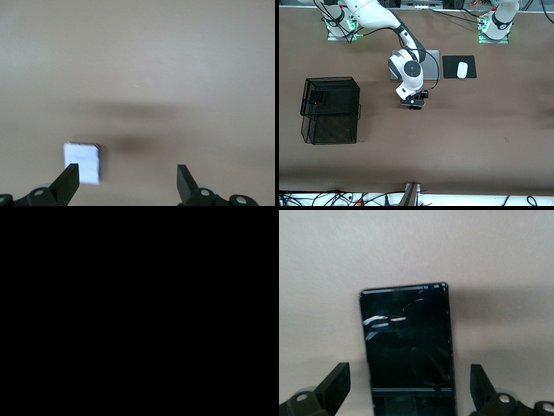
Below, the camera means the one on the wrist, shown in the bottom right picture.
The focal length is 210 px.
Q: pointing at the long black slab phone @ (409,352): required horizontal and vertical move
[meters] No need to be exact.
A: 0.00 left and 0.01 up
